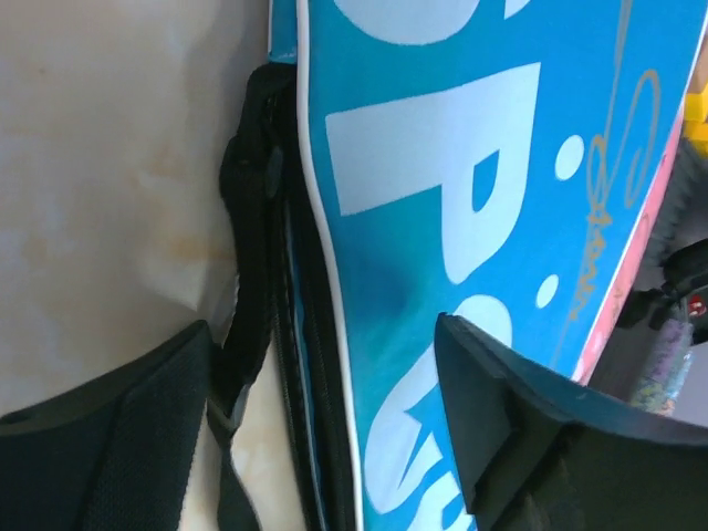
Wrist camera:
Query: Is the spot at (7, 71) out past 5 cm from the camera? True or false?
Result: True.
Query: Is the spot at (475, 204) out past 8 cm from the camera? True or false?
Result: True.
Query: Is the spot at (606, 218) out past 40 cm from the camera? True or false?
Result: False.
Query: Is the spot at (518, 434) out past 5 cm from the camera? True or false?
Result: True.
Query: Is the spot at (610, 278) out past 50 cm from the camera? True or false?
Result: False.
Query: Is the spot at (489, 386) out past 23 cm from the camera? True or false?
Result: False.
